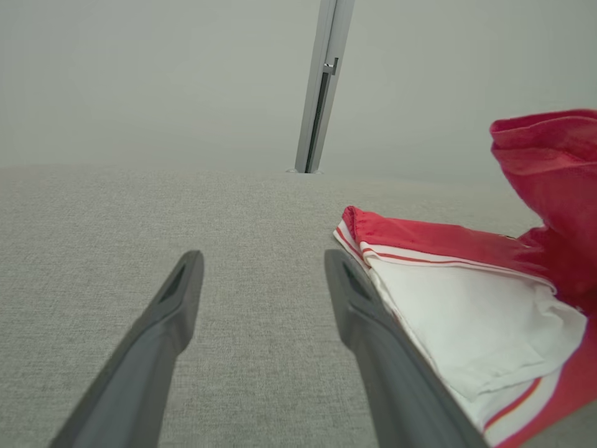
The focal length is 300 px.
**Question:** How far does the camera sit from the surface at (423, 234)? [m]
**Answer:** 0.293 meters

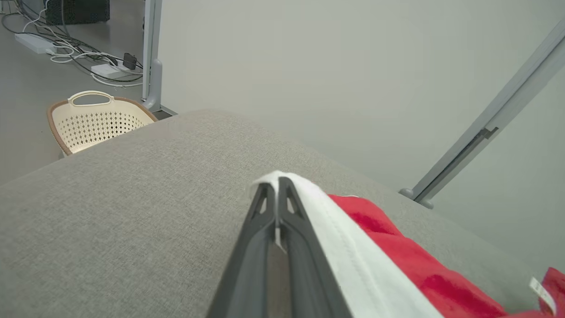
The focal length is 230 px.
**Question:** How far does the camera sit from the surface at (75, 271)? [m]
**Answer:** 0.141 meters

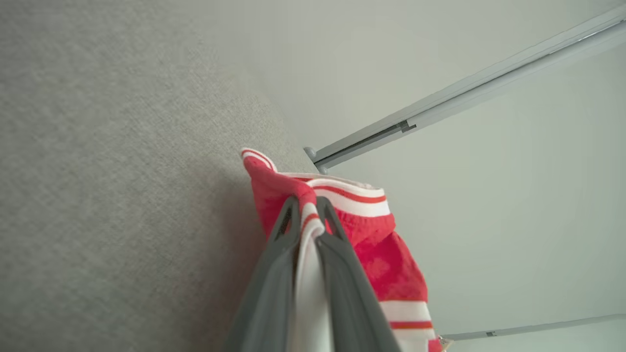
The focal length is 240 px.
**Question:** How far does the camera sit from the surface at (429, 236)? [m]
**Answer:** 0.802 meters

